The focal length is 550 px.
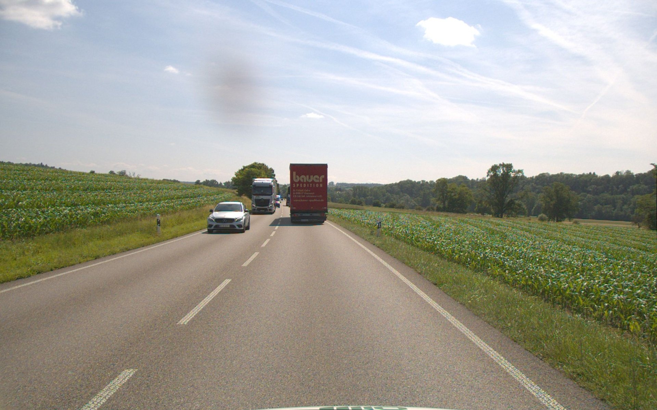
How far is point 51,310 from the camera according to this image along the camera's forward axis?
778 centimetres

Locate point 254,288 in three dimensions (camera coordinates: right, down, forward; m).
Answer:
(-1.40, 1.46, 9.71)

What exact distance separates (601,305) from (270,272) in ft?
21.6

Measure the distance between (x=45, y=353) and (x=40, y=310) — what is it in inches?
95.1

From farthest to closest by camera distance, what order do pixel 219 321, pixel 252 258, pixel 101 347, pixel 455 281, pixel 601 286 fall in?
pixel 252 258, pixel 601 286, pixel 455 281, pixel 219 321, pixel 101 347

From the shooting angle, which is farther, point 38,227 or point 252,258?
point 38,227

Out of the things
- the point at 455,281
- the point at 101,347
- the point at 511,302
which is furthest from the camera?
the point at 455,281

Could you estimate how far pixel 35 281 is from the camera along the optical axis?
10.5 metres

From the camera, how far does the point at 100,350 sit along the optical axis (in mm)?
5792

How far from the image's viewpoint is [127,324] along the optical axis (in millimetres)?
6704

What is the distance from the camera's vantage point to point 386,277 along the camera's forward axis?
11.5 metres

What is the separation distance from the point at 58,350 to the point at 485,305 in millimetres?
5572

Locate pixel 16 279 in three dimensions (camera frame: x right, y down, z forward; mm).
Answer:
(-6071, 1430, 10557)

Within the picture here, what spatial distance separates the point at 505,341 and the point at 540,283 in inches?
294

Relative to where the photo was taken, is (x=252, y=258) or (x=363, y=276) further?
(x=252, y=258)

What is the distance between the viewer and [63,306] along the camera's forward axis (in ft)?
26.5

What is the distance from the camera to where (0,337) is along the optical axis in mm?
6216

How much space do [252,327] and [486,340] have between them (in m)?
2.75

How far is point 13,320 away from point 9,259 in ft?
24.2

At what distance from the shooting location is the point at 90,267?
1271 centimetres

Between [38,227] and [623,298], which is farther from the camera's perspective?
[38,227]

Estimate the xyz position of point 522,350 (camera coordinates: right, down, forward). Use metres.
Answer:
(1.98, 1.50, 5.82)

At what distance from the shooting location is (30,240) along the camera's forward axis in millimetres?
17660
